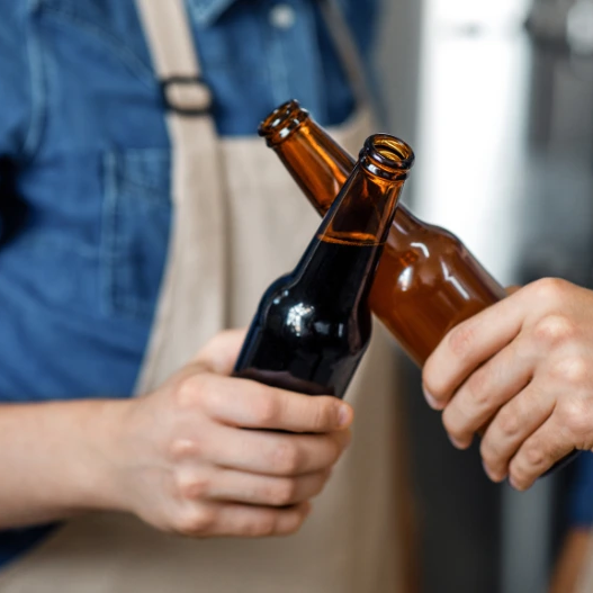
Along the camera's viewing axis, the shirt pocket at column 135, row 230 is 92.8 cm out.
Of pixel column 317, row 326 and pixel column 310, row 90, the one farther from the camera is pixel column 310, row 90.
From where the picture was taken, pixel column 278, row 509 is about 79.6 cm away.
The depth of pixel column 583, row 310 is 70.2 cm.
The estimated distance from the shirt pocket at column 135, row 230 to pixel column 278, row 509 is 23.2 cm.
